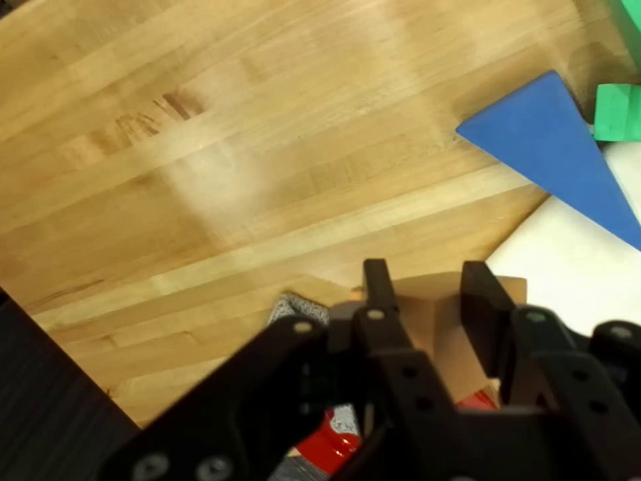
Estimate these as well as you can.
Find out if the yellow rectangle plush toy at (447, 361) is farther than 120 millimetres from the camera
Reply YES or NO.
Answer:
YES
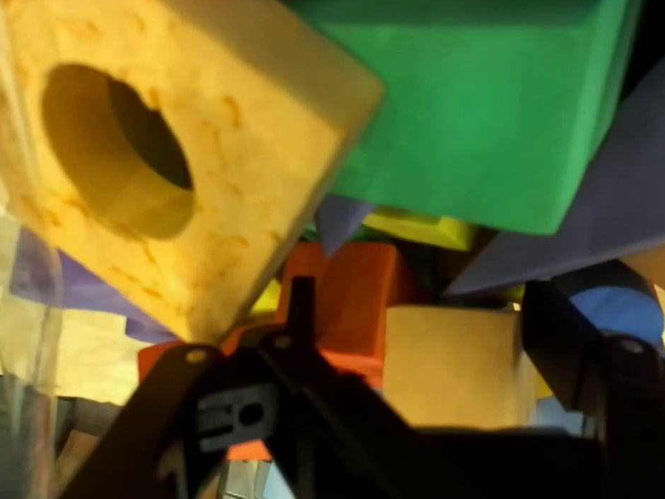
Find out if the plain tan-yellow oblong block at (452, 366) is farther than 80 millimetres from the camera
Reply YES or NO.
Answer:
YES
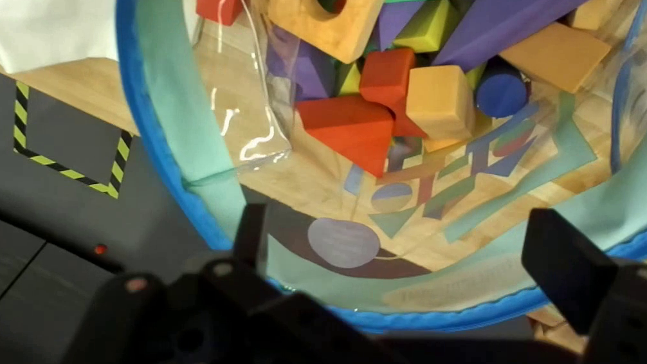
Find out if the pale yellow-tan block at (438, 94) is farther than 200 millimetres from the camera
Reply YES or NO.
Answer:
YES
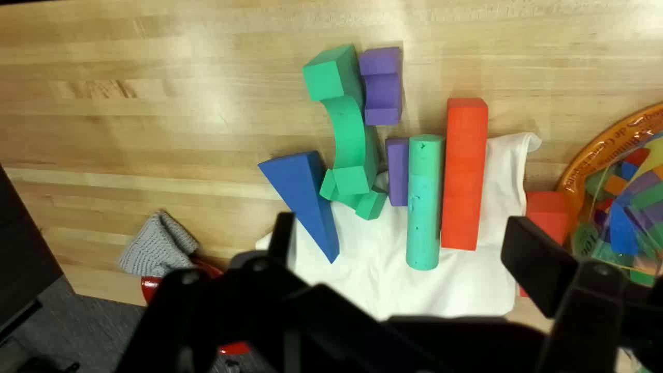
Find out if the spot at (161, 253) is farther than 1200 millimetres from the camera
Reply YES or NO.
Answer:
NO
